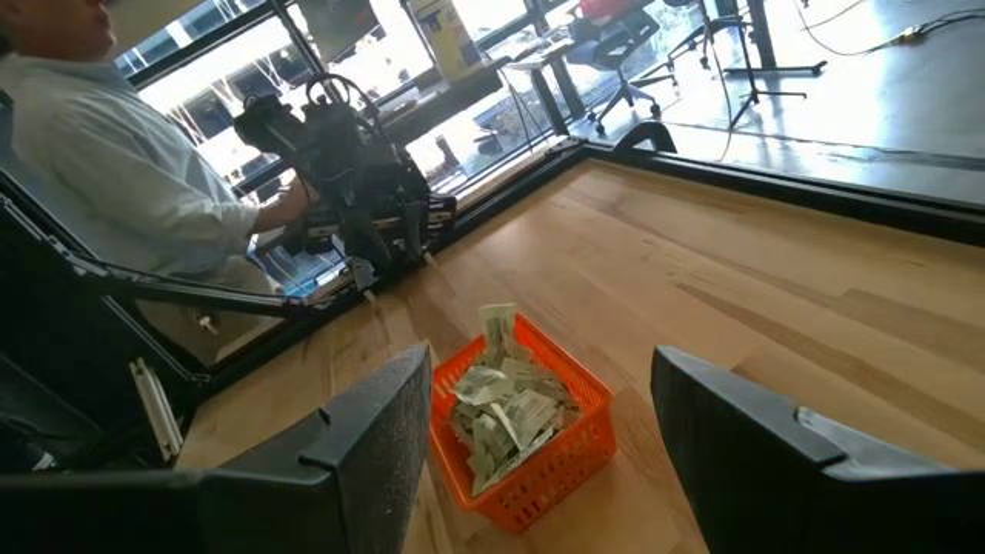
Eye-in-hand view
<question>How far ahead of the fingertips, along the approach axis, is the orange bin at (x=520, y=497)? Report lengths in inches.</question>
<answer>5.6</answer>
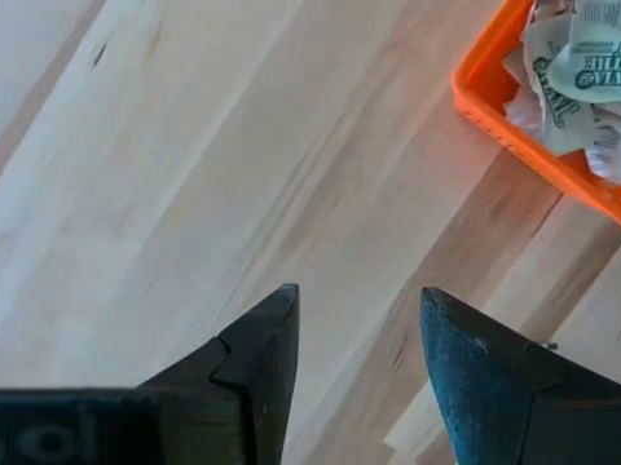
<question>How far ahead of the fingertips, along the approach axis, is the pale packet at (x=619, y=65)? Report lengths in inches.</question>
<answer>4.0</answer>
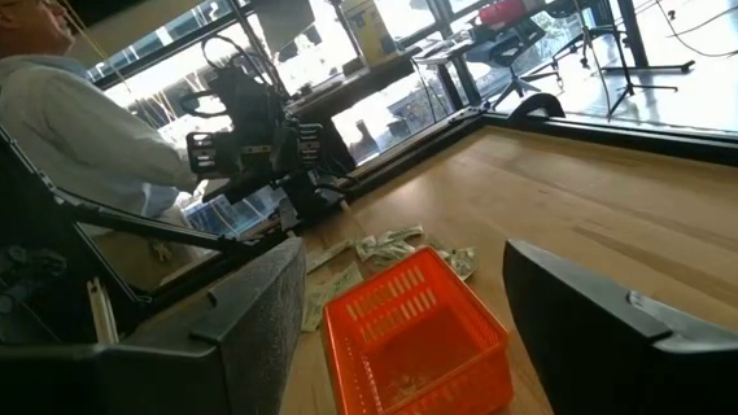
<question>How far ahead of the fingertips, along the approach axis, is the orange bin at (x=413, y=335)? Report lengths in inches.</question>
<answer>8.0</answer>
